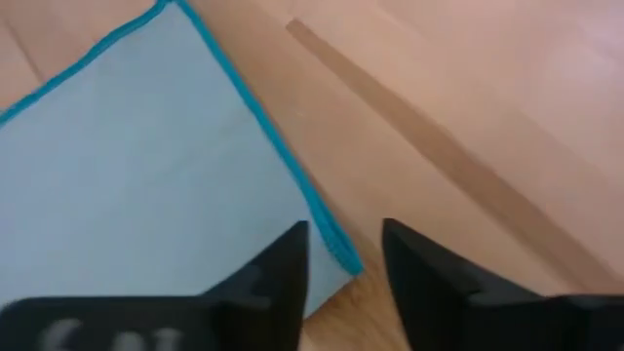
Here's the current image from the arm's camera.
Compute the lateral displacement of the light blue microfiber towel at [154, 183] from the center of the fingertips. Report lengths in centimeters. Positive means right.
-9.4

